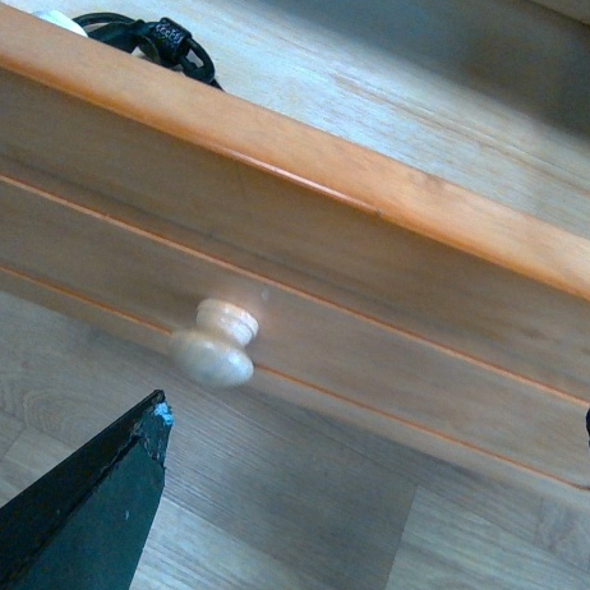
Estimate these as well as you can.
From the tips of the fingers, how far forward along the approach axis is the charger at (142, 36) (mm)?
162 mm.
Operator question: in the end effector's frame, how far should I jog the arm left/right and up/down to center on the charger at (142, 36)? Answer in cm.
Left: 8.7 cm / up: 5.6 cm.
